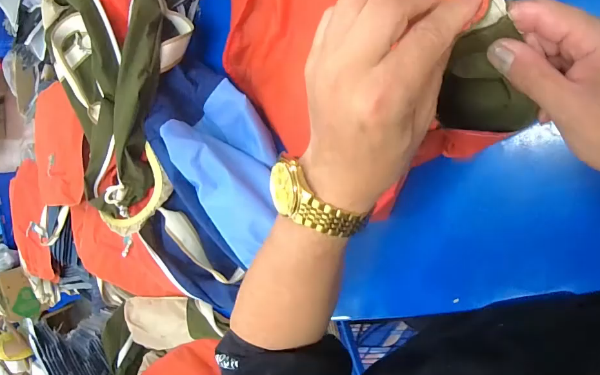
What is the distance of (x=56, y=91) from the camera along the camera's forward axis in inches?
35.34

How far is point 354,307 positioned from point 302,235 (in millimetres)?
287

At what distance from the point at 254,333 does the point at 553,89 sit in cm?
29.5

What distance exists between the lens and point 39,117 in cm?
96.3

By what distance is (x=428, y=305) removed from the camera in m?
0.44

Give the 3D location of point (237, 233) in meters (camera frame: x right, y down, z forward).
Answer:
(-0.075, 0.054, 0.466)

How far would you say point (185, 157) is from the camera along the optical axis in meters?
0.46

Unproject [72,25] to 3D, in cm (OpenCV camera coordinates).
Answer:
(-40.3, -26.8, 55.8)

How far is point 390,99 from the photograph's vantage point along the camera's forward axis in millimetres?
182

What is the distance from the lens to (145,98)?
0.49 meters

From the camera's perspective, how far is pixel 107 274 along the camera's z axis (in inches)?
32.37

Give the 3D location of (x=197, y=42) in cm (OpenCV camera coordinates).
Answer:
(-16.7, -22.1, 57.7)

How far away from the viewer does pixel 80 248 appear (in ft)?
2.85

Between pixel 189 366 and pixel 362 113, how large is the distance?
83.1 cm

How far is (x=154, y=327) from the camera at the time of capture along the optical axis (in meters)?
0.74
